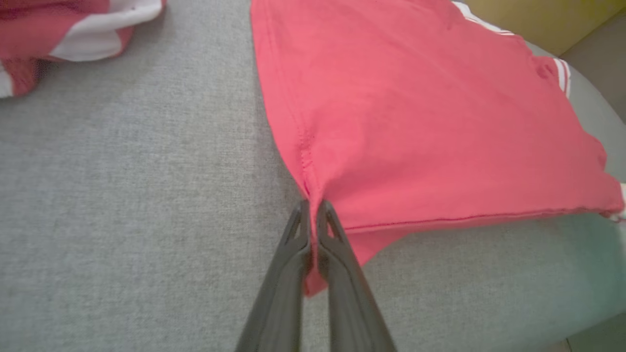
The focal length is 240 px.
Input: Which of the spot at pixel (411, 118) and the spot at pixel (438, 93) is at the greater distance from the camera?
[1] the spot at pixel (411, 118)
[2] the spot at pixel (438, 93)
Output: 2
Input: I want to know how far the spot at pixel (402, 216) is from the spot at pixel (438, 93).
[1] 0.235 m
[2] 0.081 m
[3] 0.138 m
Output: 3
Input: From where the camera sits, does the spot at pixel (56, 278) lie nearer than the spot at pixel (565, 222)?
[1] Yes
[2] No
Output: 1
Input: Estimate the distance between the camera and the spot at pixel (372, 103).
[1] 0.692 m
[2] 0.347 m
[3] 0.174 m
[4] 0.087 m
Output: 3
Input: distance from camera to the spot at pixel (221, 176)?
[1] 0.139 m
[2] 0.061 m
[3] 0.210 m
[4] 0.092 m
Output: 1
Input: What distance separates the spot at pixel (402, 216) from the camera?
[1] 0.071 m
[2] 0.141 m
Output: 2
Input: What is the direct line distance between the spot at pixel (221, 176) and the spot at pixel (372, 103)?
[1] 0.076 m
[2] 0.116 m
Output: 2
